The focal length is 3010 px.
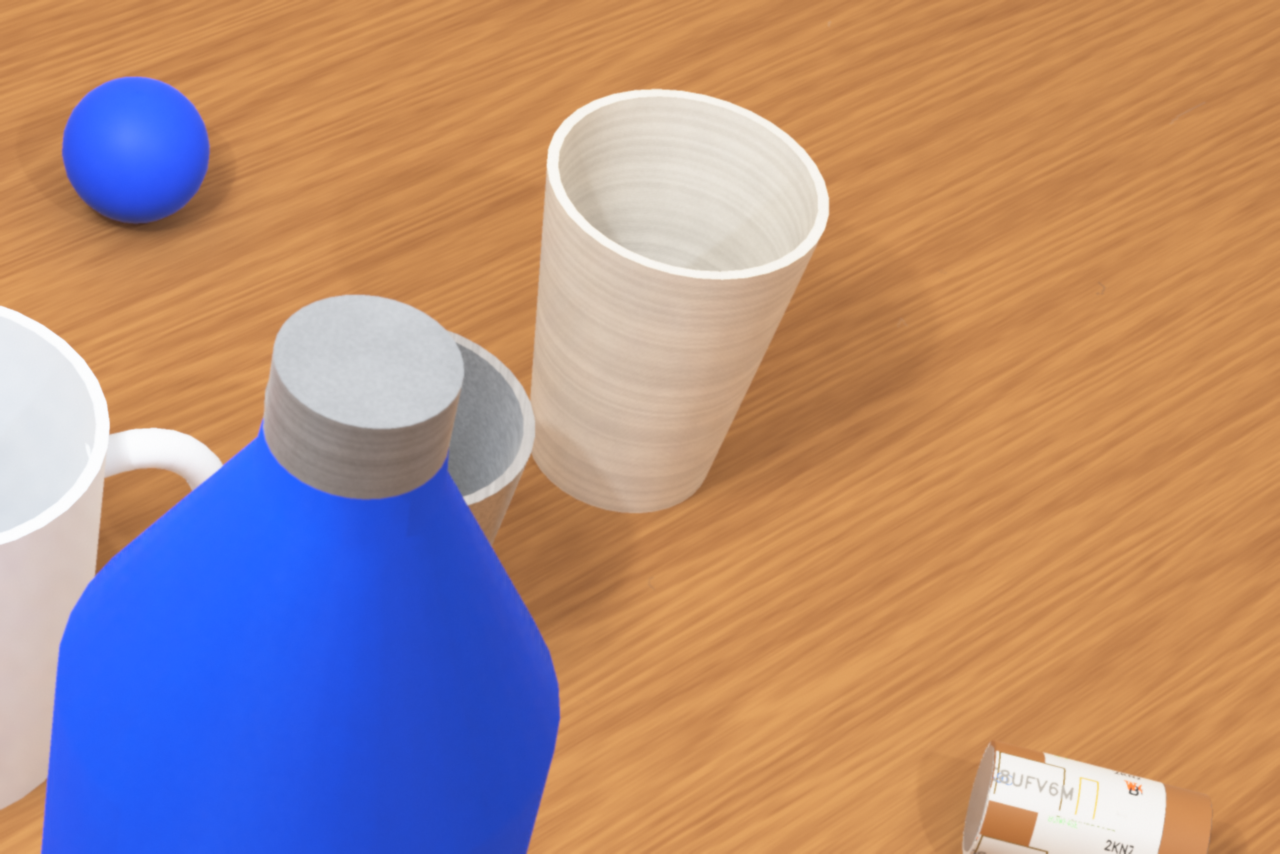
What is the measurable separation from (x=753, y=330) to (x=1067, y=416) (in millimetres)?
162

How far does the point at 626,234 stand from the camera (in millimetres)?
897

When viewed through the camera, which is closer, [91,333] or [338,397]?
[338,397]

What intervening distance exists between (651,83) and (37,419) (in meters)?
0.337

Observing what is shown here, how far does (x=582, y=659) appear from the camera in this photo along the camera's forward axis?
2.797ft

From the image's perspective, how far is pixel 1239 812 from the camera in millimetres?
859

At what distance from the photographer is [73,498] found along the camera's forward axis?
71.8 centimetres

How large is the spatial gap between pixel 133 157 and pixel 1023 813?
1.096 ft

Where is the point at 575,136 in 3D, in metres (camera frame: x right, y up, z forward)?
(-0.018, 0.083, 0.855)

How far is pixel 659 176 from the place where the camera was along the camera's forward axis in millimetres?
886

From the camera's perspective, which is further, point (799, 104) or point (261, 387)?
point (799, 104)

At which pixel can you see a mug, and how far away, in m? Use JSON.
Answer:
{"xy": [64, 537], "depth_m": 0.722}

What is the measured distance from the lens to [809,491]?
36.15 inches

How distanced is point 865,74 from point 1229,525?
0.229m

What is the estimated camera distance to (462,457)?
2.692 feet

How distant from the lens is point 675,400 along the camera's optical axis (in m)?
0.856

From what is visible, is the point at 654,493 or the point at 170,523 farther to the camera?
the point at 654,493

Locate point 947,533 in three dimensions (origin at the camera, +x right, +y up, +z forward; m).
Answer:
(0.094, -0.032, 0.917)
